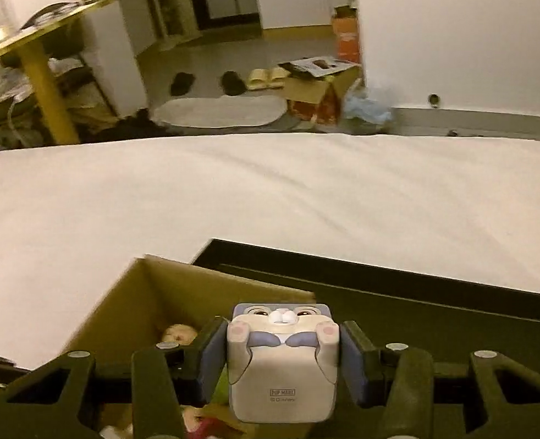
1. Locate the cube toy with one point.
column 281, row 367
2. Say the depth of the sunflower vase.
can't see any sunflower vase
